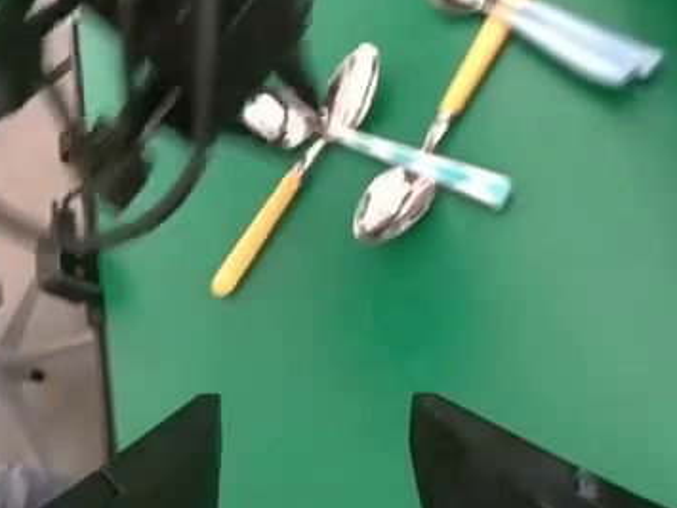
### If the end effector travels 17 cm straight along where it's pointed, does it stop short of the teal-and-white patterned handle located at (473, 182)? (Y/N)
Y

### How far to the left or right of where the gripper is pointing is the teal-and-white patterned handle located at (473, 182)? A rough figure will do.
11 cm right

